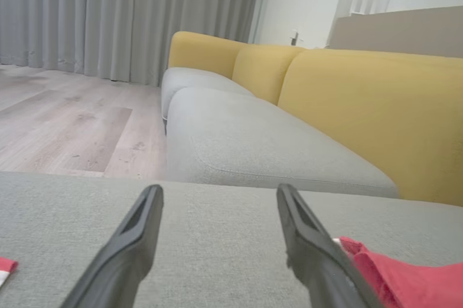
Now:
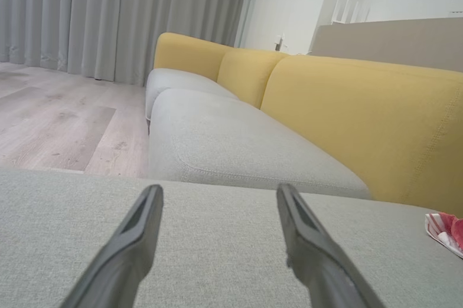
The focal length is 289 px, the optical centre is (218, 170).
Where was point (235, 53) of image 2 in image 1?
[250, 50]
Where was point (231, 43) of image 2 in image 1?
[245, 39]
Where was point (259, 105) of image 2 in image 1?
[276, 102]
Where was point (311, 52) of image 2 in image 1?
[329, 46]
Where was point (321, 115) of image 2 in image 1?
[342, 110]
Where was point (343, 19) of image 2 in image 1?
[362, 10]
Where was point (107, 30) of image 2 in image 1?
[122, 32]
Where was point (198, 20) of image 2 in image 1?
[211, 17]
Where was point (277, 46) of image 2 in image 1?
[293, 41]
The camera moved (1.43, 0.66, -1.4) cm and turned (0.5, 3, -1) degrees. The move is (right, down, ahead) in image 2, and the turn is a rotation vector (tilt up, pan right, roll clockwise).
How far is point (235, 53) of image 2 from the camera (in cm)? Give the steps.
Same point in image 1: (250, 50)
Lens distortion: small
With the camera's turn undone = (250, 50) rotated by (-0.5, -3, 1) degrees = (237, 54)
Disparity in x = 237 - 235 = 2 px, too small to triangulate
Depth by eye ≈ 233.1 cm
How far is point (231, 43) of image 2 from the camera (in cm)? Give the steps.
Same point in image 1: (245, 39)
Lens distortion: small
With the camera's turn undone = (245, 39) rotated by (-0.5, -3, 1) degrees = (232, 43)
Disparity in x = 232 - 231 = 1 px, too small to triangulate
Depth by eye ≈ 355.5 cm
